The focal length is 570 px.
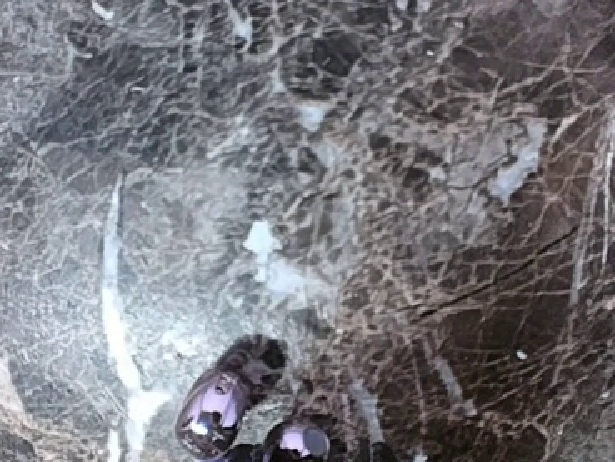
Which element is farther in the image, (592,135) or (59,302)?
(59,302)

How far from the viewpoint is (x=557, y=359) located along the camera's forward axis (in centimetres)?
9.8

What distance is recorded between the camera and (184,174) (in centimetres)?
10.7

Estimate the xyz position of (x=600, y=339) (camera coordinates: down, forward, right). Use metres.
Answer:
(0.021, 0.096, 0.054)

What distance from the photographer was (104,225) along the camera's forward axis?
112mm

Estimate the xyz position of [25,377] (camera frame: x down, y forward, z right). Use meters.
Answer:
(0.036, 0.123, -0.067)

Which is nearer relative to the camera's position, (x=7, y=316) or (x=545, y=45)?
(x=545, y=45)

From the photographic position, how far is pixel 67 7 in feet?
0.35

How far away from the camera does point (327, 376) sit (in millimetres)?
107

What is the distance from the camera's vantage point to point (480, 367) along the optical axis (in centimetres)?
10.1

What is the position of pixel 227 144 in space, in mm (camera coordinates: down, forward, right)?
(-16, 105, -15)

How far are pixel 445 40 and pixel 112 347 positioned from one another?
0.09 meters

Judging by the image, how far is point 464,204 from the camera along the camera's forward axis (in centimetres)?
9.7

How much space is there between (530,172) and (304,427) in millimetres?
60

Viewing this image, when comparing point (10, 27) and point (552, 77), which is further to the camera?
point (10, 27)

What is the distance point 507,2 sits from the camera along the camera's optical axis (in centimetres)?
9.1

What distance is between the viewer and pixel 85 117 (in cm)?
11.0

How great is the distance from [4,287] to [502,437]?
11.3cm

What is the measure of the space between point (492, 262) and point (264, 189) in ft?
0.14

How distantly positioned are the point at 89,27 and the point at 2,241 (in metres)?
0.05

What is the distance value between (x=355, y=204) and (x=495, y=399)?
4.6 cm
